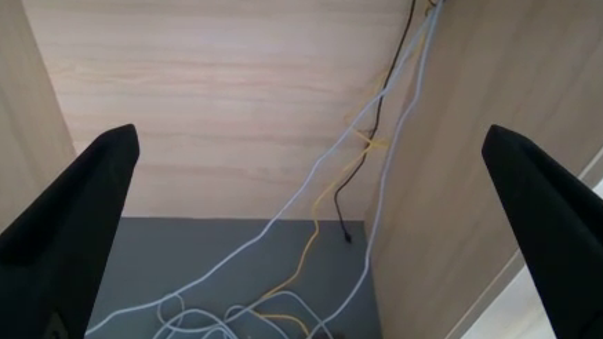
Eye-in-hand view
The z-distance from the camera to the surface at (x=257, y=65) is 920mm.
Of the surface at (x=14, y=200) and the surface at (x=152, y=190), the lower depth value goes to the surface at (x=14, y=200).
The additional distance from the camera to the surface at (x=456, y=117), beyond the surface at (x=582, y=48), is 275mm.
